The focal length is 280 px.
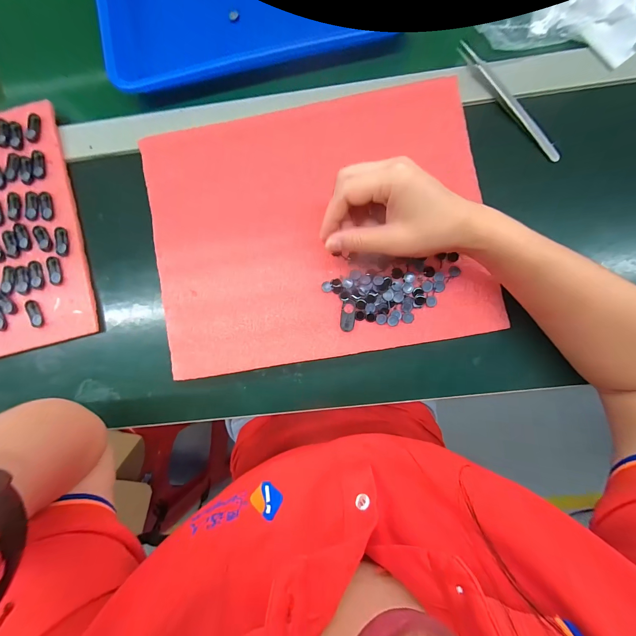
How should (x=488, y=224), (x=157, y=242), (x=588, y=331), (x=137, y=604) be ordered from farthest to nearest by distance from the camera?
(x=157, y=242) → (x=588, y=331) → (x=488, y=224) → (x=137, y=604)

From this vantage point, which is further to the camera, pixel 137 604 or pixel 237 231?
pixel 237 231

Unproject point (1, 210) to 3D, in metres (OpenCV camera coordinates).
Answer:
(-0.348, -0.118, 0.306)

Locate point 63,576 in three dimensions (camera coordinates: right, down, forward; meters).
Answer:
(-0.154, 0.156, 0.168)

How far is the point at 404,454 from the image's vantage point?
9.73 inches

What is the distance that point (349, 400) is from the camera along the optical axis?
0.286 meters

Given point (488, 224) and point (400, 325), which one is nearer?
point (488, 224)

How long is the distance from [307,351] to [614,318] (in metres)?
0.257

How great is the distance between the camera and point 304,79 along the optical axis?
32.6 cm

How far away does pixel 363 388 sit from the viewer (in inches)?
11.26

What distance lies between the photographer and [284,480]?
0.243 meters

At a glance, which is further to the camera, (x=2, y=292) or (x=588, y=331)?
(x=2, y=292)

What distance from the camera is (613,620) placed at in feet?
0.441

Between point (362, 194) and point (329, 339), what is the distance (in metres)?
0.137

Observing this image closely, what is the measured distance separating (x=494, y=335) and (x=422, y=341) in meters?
0.073

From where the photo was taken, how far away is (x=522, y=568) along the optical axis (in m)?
0.158

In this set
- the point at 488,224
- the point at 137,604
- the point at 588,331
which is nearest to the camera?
the point at 137,604

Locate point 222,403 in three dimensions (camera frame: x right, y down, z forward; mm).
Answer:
(-101, 90, 294)

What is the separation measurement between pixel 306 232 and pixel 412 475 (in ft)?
0.793

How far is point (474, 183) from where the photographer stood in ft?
0.926

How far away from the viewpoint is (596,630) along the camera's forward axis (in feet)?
0.435

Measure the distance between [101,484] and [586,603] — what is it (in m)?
0.323

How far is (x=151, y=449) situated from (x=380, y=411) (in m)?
0.532
